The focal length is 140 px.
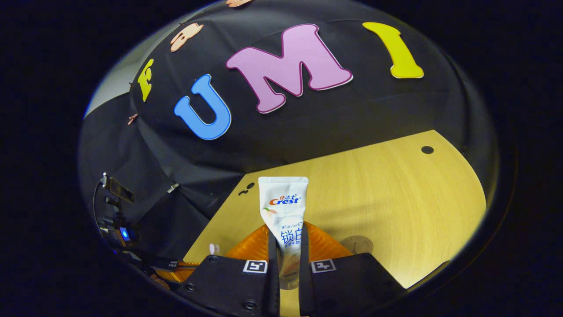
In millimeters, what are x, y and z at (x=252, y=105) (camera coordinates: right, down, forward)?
(-119, -251, 507)

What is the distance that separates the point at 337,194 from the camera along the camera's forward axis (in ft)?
1.38

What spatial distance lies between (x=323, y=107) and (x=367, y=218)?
1.461ft

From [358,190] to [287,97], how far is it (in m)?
0.44

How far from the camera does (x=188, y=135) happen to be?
2.157 feet

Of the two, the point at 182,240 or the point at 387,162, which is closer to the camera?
the point at 387,162

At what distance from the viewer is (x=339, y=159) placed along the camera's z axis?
22.91 inches

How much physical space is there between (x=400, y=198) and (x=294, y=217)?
36.6 centimetres

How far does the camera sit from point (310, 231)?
0.12 m

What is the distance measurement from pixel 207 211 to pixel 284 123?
83.1 cm

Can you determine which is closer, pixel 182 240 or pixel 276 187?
pixel 276 187

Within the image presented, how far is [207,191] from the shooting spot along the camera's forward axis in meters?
0.80

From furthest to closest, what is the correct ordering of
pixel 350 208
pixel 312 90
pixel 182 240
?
pixel 182 240 → pixel 312 90 → pixel 350 208

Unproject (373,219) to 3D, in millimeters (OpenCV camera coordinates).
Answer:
(239, 169, 284)

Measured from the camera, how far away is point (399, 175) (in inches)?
13.48

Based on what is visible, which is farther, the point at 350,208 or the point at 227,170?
the point at 227,170

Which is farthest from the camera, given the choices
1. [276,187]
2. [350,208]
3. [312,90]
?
[312,90]

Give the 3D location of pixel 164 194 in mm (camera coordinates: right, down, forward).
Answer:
(-735, 229, 627)

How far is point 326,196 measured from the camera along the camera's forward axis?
44.0 centimetres

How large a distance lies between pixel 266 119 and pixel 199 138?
1.395 ft

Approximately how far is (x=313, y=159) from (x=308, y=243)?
615 mm

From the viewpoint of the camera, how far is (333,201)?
0.40 metres

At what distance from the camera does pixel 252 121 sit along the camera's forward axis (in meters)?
0.56
